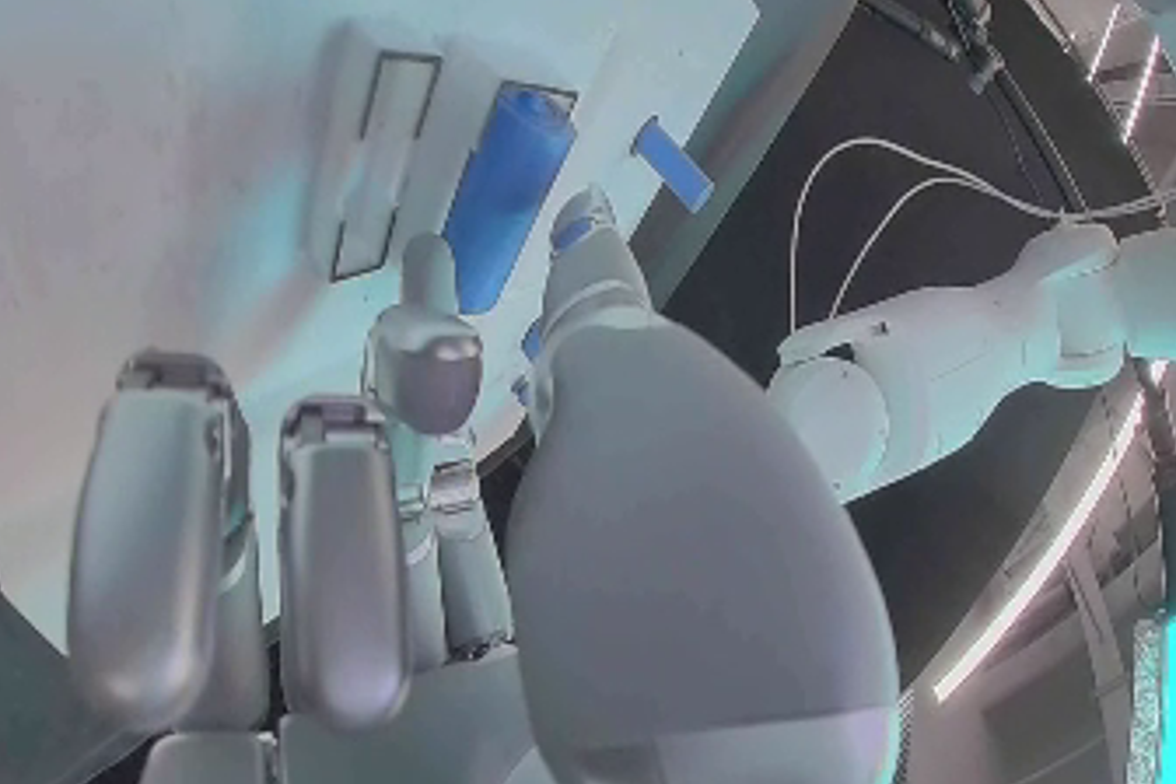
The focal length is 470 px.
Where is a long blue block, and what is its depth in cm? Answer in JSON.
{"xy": [502, 190], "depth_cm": 13.3}
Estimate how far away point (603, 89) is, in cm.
18.4
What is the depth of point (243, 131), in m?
0.087
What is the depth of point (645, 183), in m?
0.296
